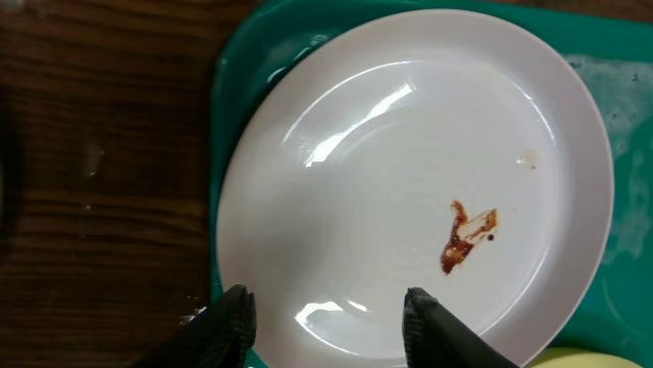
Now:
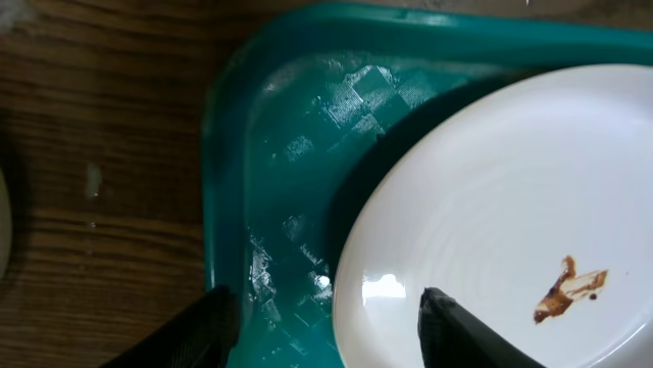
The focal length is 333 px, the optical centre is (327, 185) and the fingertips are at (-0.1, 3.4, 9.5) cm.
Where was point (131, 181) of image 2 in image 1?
[131, 157]
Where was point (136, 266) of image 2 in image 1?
[132, 249]
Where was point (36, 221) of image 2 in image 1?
[27, 204]
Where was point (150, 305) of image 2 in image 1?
[146, 292]
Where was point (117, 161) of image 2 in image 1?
[118, 137]
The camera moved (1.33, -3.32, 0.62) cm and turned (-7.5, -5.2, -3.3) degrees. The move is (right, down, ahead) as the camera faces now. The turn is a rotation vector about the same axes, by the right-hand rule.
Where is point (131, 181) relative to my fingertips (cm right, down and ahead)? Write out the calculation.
Match in image 1: (131, 157)
Lens distortion: small
Without the rotation = (131, 157) rotated by (7.5, 5.2, 3.3) degrees = (169, 105)
Disparity in y = 105 - 181 = -76 px
Pixels from centre = 105 - 185 = -80 px
Depth = (focal length * move down - pixels from centre * move ahead) / disparity = (333 * (-3.32) - (-80) * 0.62) / (-76) = (-1105.56 - (-49.6)) / (-76) = -1055.96 / (-76) = 13.9 cm
Right of the camera = (x - centre x) * depth / focal length = (131 - 327) * 13.9 / 333 = -8.2 cm
Down from the camera = (y - centre y) * depth / focal length = (181 - 185) * 13.9 / 333 = -0.2 cm
Offset = (right, down, depth) - fingertips = (-8.2, -0.2, 13.9) - (-0.1, 3.4, 9.5) = (-8.1, -3.6, 4.4) cm
Between the fingers? no
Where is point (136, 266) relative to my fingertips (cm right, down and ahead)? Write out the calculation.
Match in image 1: (132, 249)
Lens distortion: small
Without the rotation = (132, 249) rotated by (7.5, 5.2, 3.3) degrees = (171, 193)
Disparity in y = 193 - 266 = -73 px
Pixels from centre = 193 - 185 = 8 px
Depth = (focal length * move down - pixels from centre * move ahead) / disparity = (333 * (-3.32) - 8 * 0.62) / (-73) = (-1105.56 - 4.96) / (-73) = -1110.52 / (-73) = 15.2 cm
Right of the camera ≈ -8.9 cm
Down from the camera ≈ 3.7 cm
Offset = (right, down, depth) - fingertips = (-8.9, 3.7, 15.2) - (-0.1, 3.4, 9.5) = (-8.8, 0.3, 5.7) cm
Between the fingers? no
